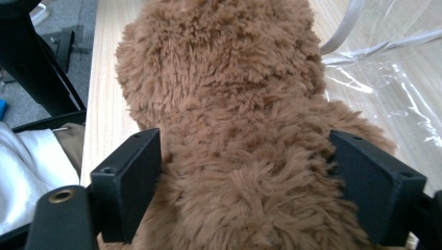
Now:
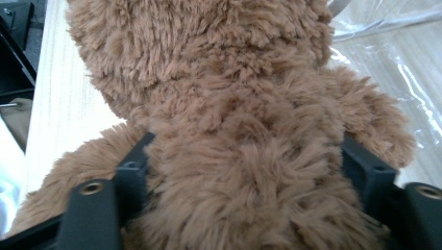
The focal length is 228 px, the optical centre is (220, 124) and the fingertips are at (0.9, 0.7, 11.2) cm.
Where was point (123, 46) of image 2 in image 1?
[154, 87]
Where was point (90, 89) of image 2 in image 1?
[128, 119]
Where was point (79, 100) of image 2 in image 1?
[119, 129]
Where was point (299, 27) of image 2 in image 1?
[290, 66]
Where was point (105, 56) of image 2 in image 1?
[142, 95]
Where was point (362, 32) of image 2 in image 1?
[368, 55]
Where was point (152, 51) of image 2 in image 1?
[175, 90]
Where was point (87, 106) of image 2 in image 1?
[125, 134]
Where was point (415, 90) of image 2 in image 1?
[420, 107]
